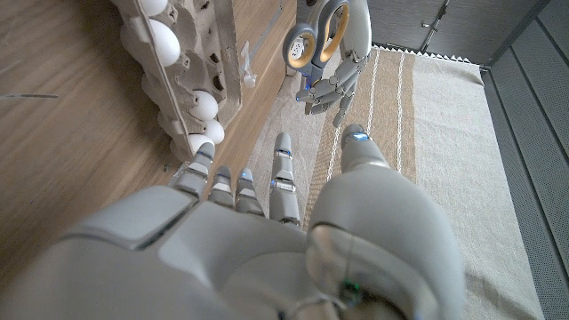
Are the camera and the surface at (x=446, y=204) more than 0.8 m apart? Nope
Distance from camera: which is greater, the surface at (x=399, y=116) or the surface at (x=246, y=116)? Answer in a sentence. The surface at (x=399, y=116) is more distant.
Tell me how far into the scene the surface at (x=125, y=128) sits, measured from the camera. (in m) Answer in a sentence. It's 0.239 m away.
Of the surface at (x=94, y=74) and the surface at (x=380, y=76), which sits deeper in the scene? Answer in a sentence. The surface at (x=380, y=76) is deeper.
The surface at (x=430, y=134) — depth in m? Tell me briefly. Close to 0.708 m.
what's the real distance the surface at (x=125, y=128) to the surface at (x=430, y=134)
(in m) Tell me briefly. Somewhere around 0.851 m.
